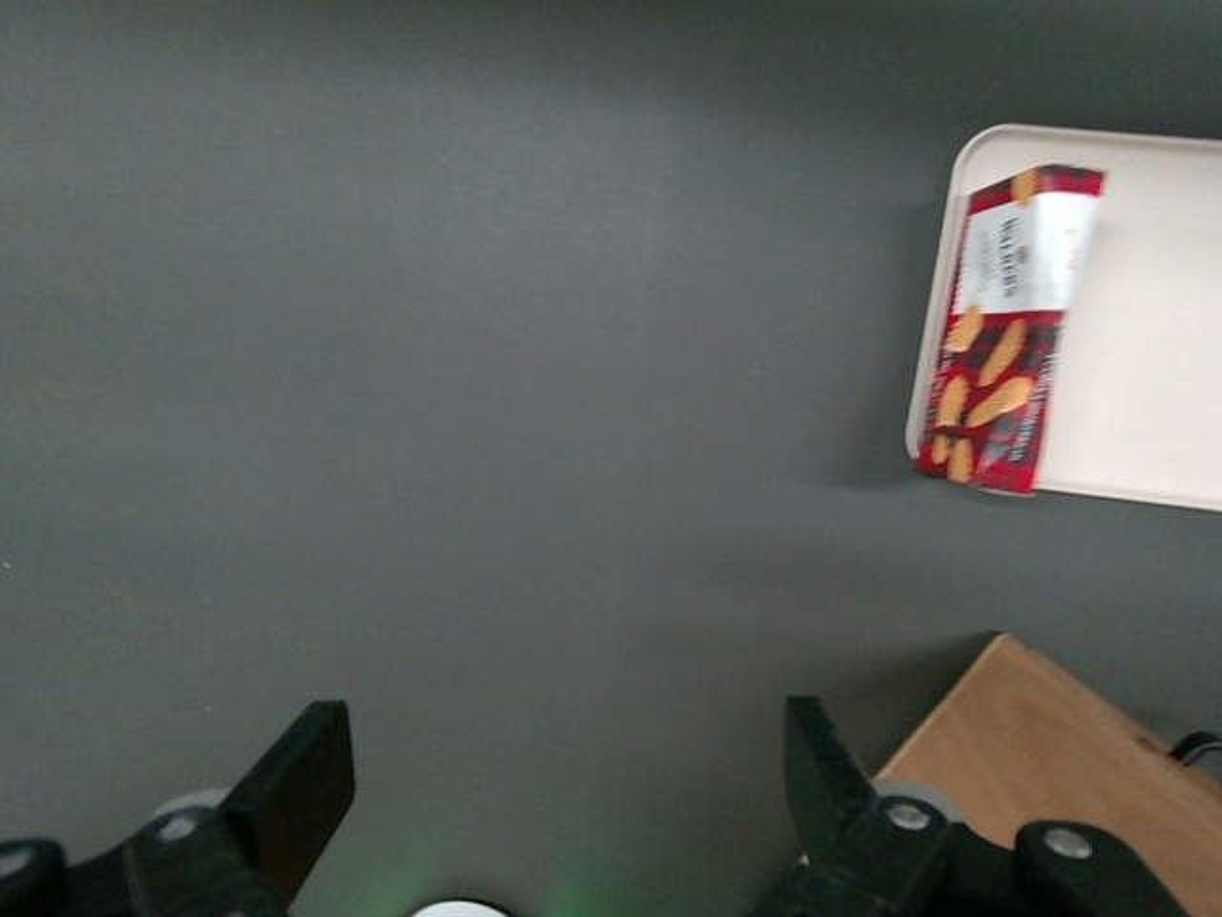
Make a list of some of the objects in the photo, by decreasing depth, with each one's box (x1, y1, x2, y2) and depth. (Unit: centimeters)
- white plastic tray: [907, 124, 1222, 510]; 56.8 cm
- red snack packet: [916, 164, 1104, 495]; 47.5 cm

